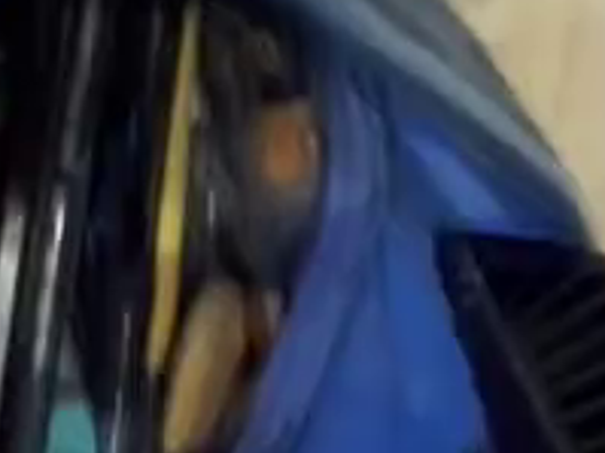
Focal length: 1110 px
Prompt: How far from the camera would you say the point at (10, 220) is, in cm?
Response: 22.2

Prompt: What's the depth of the point at (71, 92) in this frame, in cm?
Response: 21.6

Prompt: I want to know how far the point at (28, 117) is from the camera. In cm, please.
Response: 21.8

Prompt: The point at (211, 332) is how far from the camera, in cm?
Response: 23.7

Prompt: how about the point at (59, 104), is it farther than 40 cm from the camera
Yes or no?
Response: No

Prompt: how far away is the point at (31, 296) from the camera in this shot
In cm, please.
Response: 22.7

Prompt: Please compute the straight-line distance between the point at (59, 104) and the point at (196, 165). In cm, please.
Response: 3.0

